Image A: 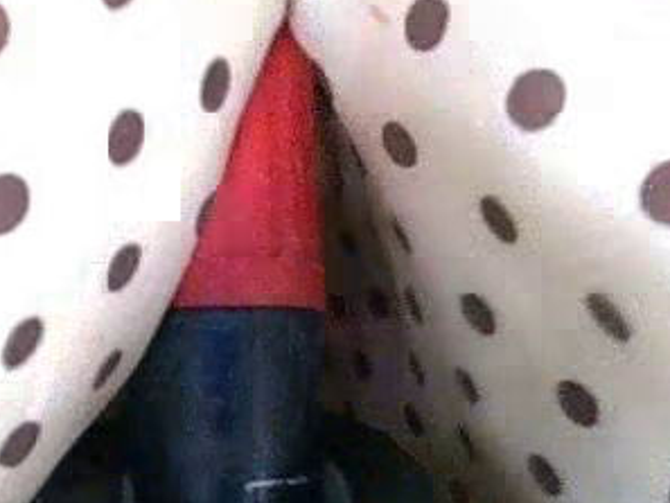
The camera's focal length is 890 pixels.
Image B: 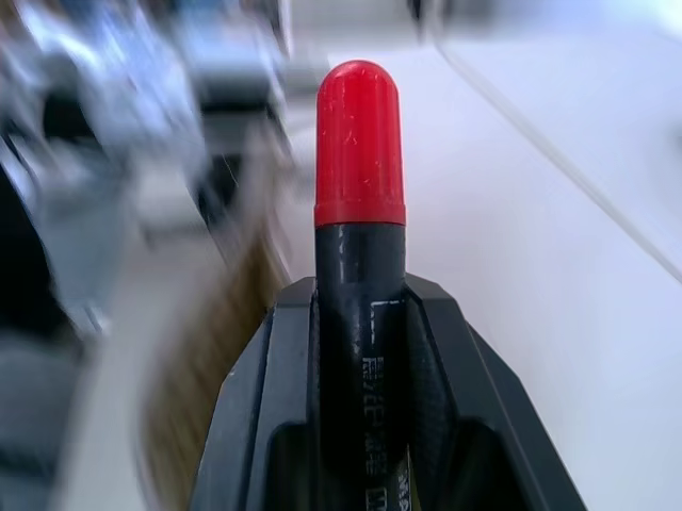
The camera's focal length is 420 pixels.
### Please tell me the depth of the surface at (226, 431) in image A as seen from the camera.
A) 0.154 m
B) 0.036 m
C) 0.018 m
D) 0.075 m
D

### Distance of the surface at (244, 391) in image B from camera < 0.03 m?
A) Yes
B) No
B

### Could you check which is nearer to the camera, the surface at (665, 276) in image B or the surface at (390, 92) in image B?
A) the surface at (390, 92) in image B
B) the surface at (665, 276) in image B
A

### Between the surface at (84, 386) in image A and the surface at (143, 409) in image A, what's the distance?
0.006 m

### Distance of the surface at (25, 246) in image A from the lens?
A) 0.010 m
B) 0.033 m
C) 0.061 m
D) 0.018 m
C

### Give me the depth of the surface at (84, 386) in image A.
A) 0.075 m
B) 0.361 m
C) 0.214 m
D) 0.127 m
A

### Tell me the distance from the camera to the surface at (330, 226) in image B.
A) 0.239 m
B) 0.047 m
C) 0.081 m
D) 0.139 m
C

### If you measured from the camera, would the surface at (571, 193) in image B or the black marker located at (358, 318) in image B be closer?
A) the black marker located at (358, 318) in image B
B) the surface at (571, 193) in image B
A

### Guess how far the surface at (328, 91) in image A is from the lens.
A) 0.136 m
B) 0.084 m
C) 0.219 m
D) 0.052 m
B

